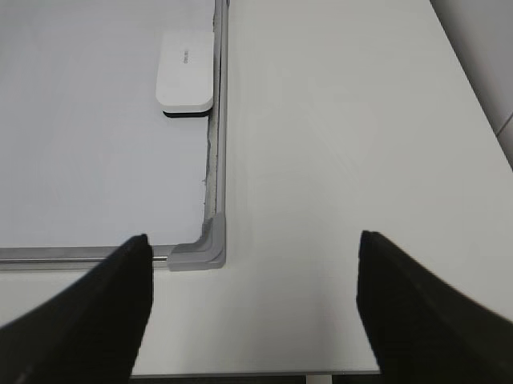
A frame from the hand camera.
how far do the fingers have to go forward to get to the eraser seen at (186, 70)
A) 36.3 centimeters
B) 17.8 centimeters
A)
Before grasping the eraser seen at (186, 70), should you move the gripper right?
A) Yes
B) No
B)
